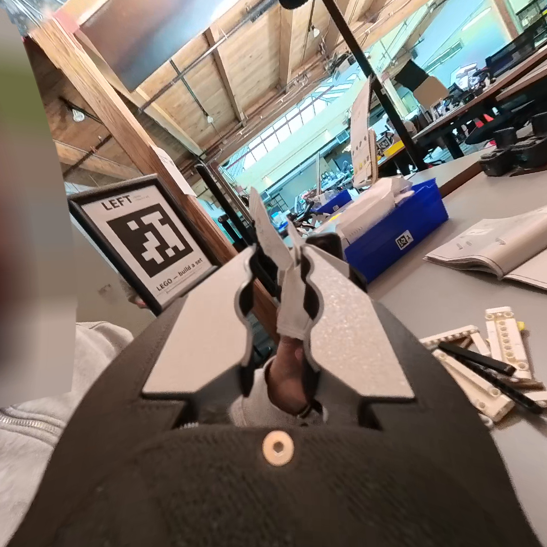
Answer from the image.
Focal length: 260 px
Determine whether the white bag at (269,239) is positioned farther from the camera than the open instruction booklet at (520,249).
No
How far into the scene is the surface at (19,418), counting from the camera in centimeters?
23.2
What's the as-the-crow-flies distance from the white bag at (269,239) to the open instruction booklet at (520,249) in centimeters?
37.0
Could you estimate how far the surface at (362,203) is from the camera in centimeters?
58.0
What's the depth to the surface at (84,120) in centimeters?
334.2
